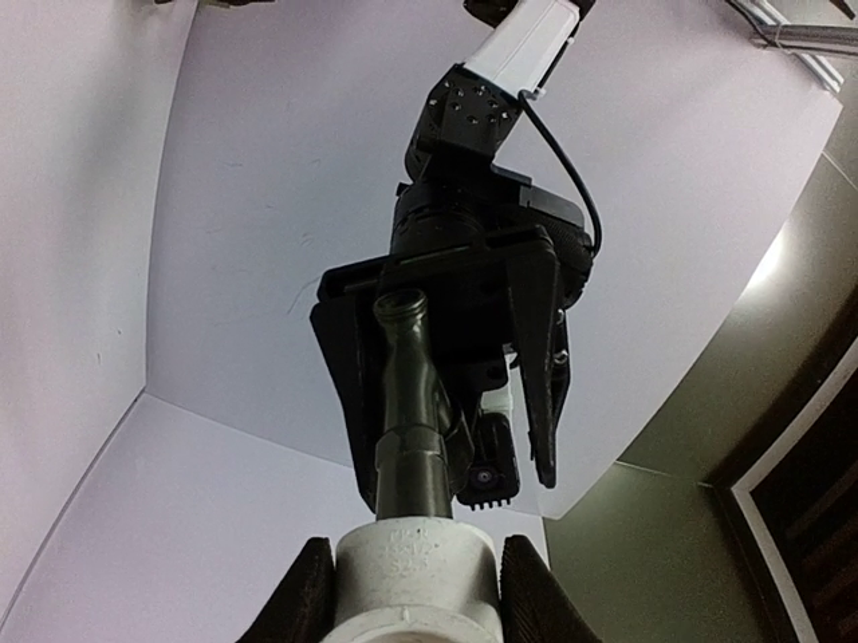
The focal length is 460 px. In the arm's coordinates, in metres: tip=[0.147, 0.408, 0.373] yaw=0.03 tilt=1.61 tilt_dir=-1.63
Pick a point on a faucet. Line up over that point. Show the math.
Faucet: at (409, 402)
Spot straight below the gripper: (323, 529)
Gap right in the picture ~ 0.009 m
Gap up in the picture ~ -0.039 m, ignoring height (the point only appears above the landing spot because of the viewpoint)
Picture right, in the arm's axes = (cos(yaw), sin(yaw)) = (cos(0.03), sin(0.03)) = (1.000, 0.030)
Picture up, in the arm's axes = (-sin(yaw), cos(yaw)) = (-0.030, 1.000)
Move = gap right * picture right + gap up * picture up = 0.009 * (1.000, 0.030) + (-0.039) * (-0.030, 1.000) = (0.010, -0.039) m
New position = tip + move = (0.147, 0.408) + (0.010, -0.039) = (0.157, 0.369) m
Distance to move = sqrt(0.010**2 + (-0.039)**2) = 0.040 m
Lined up already (within 0.02 m)? 0.040 >= 0.02, so no
